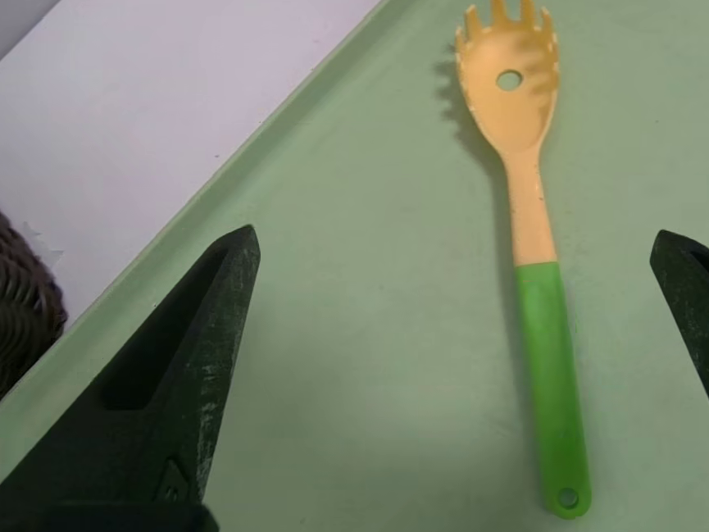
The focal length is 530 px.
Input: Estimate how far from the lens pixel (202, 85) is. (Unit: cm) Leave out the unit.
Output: 25.4
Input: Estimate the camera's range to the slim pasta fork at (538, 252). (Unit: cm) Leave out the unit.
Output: 16.3
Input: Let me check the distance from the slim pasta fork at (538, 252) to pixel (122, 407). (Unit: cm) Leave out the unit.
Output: 12.7
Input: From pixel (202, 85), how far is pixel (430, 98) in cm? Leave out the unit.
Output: 11.2
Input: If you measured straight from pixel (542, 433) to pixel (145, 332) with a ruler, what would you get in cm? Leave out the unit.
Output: 11.5
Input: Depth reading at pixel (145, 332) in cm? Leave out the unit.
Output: 9.0
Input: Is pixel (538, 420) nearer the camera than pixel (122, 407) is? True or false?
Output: False.
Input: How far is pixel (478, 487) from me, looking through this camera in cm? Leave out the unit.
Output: 16.4
